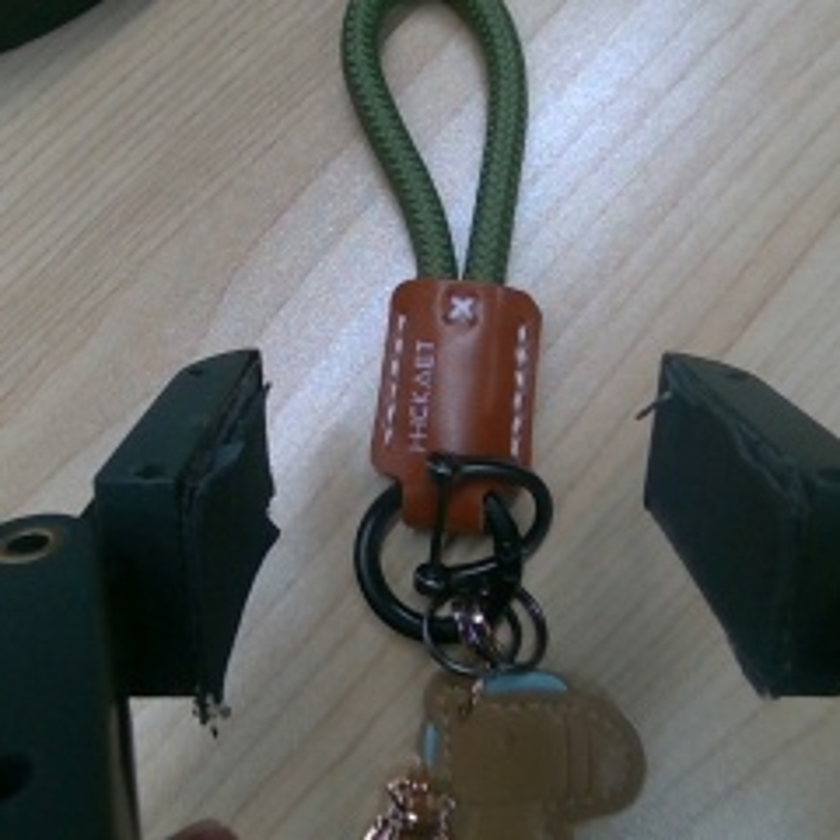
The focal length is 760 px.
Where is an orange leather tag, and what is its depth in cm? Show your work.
Position in the image: (460, 323)
Edges: (378, 399), (529, 410)
Span in the image = sqrt((529 - 378)^2 + (410 - 399)^2) = 151 px
Physical span ≈ 2.5 cm
Distance from the camera = focal length * physical span / span in the image = 760 * 2.5 / 151 = 12.6 cm
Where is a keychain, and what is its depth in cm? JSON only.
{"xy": [530, 768], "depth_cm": 12.1}
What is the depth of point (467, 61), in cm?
14.5
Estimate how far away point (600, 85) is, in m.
0.143
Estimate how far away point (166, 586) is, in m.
0.078
